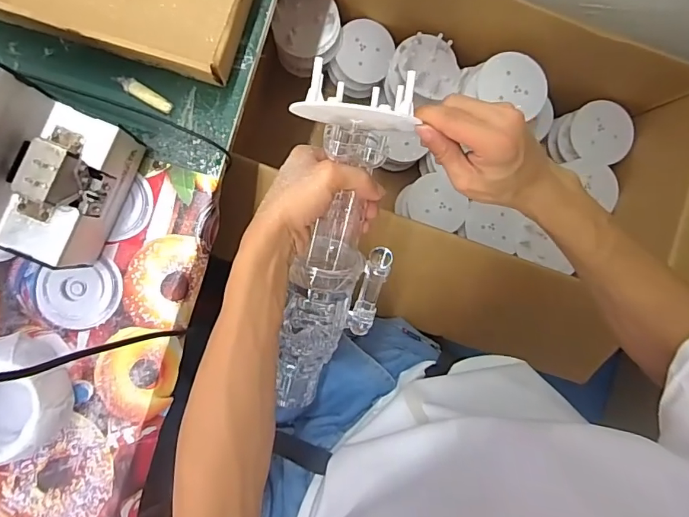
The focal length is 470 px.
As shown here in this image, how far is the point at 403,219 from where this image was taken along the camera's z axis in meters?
0.593

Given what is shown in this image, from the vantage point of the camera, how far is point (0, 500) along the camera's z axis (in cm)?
43.0

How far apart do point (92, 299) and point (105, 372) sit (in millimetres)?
69

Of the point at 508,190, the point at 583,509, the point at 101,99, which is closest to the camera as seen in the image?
the point at 583,509

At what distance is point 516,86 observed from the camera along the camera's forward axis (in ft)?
2.232

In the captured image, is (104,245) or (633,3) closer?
(104,245)

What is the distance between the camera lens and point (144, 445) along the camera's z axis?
1.482 feet

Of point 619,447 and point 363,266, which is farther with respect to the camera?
point 363,266

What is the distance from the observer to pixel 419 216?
0.796 metres

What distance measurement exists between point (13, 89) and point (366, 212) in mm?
286

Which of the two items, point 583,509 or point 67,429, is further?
point 67,429

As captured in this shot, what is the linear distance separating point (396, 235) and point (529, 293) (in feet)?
0.584

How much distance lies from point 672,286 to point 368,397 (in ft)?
1.025

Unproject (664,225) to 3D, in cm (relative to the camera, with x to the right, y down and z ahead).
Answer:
(49.9, -5.4, 74.8)

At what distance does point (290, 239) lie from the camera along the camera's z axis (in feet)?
1.245

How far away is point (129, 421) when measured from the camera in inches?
17.44

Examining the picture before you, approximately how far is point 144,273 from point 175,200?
3.00 inches

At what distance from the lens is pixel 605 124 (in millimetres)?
769

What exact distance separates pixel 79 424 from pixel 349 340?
290 millimetres

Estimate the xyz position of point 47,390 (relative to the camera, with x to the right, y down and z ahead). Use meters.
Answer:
(-0.252, 0.111, 0.399)

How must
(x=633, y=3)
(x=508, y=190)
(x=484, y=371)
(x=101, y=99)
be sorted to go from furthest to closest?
(x=633, y=3), (x=484, y=371), (x=101, y=99), (x=508, y=190)

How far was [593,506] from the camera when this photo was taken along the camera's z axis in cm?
27.3

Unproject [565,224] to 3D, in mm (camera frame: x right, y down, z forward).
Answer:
(171, -28, 370)
